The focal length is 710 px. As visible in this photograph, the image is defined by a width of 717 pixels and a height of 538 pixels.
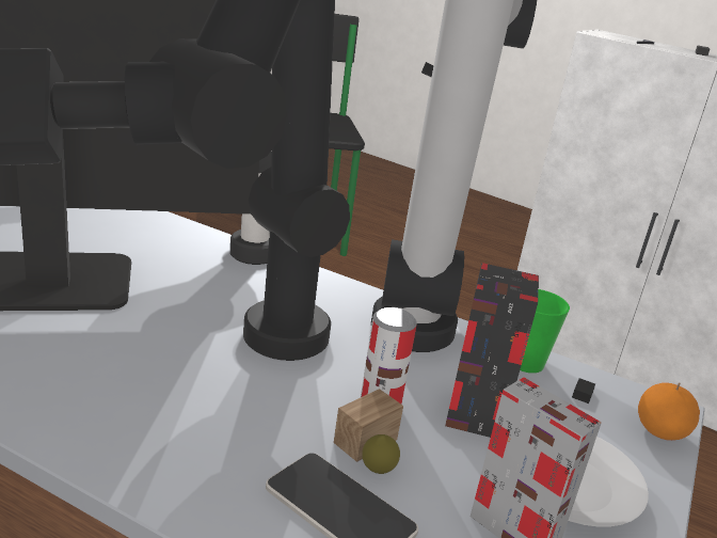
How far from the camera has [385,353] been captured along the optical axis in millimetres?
843

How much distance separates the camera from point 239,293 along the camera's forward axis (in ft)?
3.710

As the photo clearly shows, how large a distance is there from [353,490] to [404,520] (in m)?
0.065

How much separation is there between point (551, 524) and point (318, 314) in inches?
18.32

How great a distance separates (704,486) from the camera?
1.827 meters

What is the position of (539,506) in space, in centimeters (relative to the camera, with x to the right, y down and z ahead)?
(17.5, 23.1, 68.4)

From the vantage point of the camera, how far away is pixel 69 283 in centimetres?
107.3

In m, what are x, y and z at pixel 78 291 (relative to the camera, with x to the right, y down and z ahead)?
(-0.404, 0.033, 1.054)

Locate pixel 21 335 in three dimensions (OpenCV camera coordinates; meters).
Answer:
(-0.439, 0.087, 0.956)

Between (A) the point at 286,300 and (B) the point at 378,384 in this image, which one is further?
(A) the point at 286,300

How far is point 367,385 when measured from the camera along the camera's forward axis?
0.875 m

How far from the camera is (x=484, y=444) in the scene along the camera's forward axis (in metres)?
0.867

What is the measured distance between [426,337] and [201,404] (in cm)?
33.1

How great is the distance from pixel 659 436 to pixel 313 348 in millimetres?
470

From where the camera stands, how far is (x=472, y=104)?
83.7 centimetres

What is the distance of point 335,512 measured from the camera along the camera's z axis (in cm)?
72.8

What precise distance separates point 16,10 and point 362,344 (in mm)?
623

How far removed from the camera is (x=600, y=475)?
32.82 inches

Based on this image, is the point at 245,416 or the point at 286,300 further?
the point at 286,300

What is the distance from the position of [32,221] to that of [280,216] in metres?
0.369
